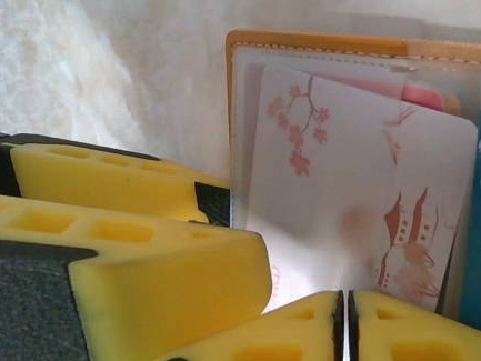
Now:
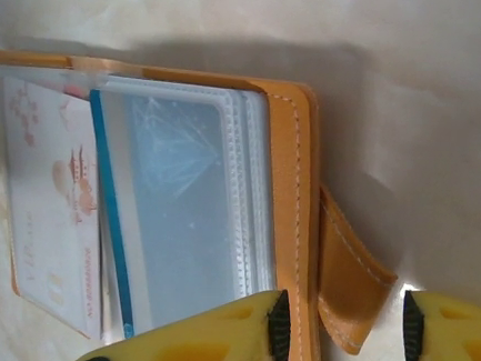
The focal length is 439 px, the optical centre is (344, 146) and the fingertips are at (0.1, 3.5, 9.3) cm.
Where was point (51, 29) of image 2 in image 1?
[351, 0]
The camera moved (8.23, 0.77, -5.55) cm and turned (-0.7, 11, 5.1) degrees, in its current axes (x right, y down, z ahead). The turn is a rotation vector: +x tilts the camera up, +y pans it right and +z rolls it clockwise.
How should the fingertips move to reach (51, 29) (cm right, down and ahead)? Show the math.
Same point in image 1: (351, 0)
Lens distortion: small
Without the rotation = (351, 0) rotated by (0.7, -11, -5.1) degrees = (252, -5)
Shift in x = 252 - 51 = 201 px
Pixels from centre = 252 - 344 = -92 px
Depth = (focal length * move right - pixels from centre * move ahead) / shift = (439 * 8.23 - (-92) * (-5.55)) / 201 = (3612.97 - 510.6) / 201 = 3102.37 / 201 = 15.4 cm
Right of the camera ≈ -10.4 cm
Down from the camera ≈ -4.2 cm
Offset = (right, down, depth) - fingertips = (-10.4, -4.2, 15.4) - (0.1, 3.5, 9.3) = (-10.5, -7.7, 6.1) cm
Between the fingers? no
